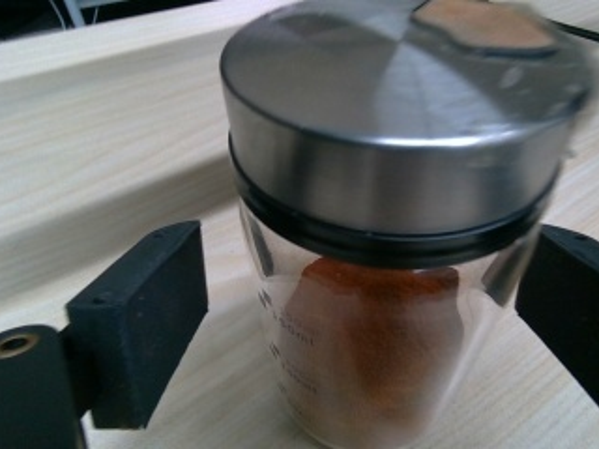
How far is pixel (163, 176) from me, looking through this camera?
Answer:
roughly 0.186 m
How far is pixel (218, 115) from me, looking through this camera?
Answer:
roughly 0.226 m
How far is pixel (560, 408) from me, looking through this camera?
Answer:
roughly 0.102 m
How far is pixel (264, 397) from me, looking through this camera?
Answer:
roughly 0.110 m
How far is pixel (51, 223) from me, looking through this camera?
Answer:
roughly 0.166 m
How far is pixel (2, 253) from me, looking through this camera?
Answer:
roughly 0.155 m
